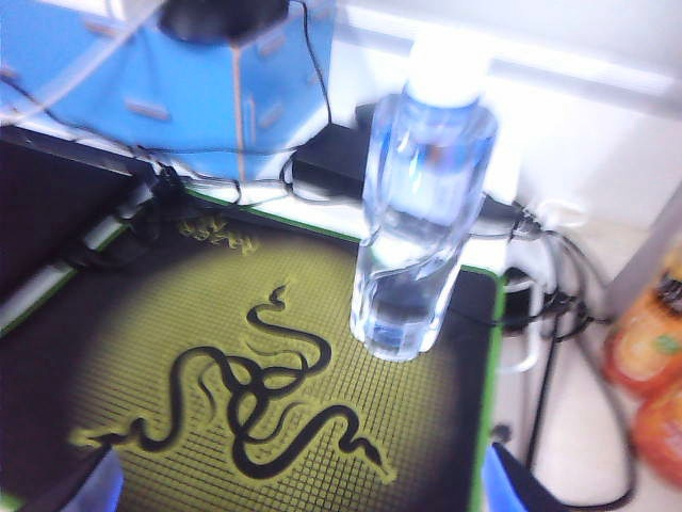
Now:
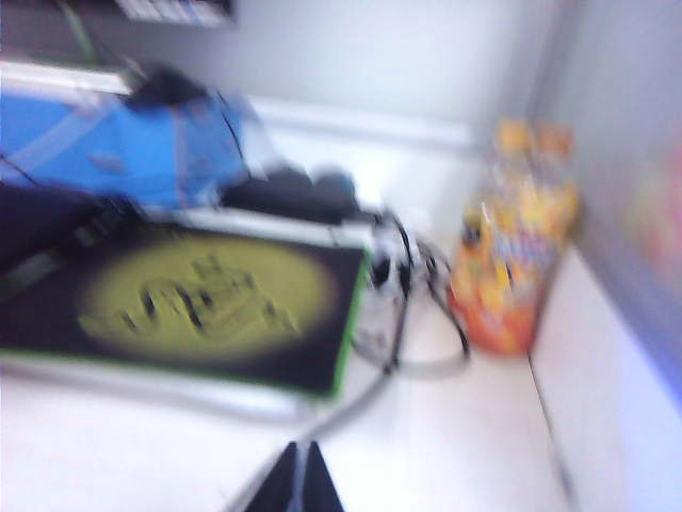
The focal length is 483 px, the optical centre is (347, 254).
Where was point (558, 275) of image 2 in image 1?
out of view
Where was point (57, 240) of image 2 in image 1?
[68, 250]
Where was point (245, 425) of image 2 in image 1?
out of view
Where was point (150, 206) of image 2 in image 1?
[203, 174]
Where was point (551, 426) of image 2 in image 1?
out of view
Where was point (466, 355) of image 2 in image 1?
[631, 472]
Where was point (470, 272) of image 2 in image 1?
[660, 345]
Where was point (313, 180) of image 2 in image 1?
hidden
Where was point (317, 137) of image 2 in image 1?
hidden
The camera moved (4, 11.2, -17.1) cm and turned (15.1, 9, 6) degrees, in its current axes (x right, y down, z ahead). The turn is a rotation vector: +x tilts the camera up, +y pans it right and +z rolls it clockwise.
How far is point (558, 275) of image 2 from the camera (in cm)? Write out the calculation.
Same point in image 1: out of view, so can't triangulate
Estimated depth ≈ 44.0 cm
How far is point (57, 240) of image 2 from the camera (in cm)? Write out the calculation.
Same point in image 1: (68, 250)
Lens distortion: small
Corrected for the turn = (68, 250) rotated by (-15.1, -9, -6) degrees = (-52, 427)
Parallax in y = 427 - 240 = 187 px
Pixels from centre = 427 - 254 = 173 px
Depth = (focal length * move down - pixels from centre * move ahead) / parallax = (483 * 11.2 - 173 * (-17.1)) / 187 = (5409.6 - (-2958.3)) / 187 = 8367.9 / 187 = 44.7 cm
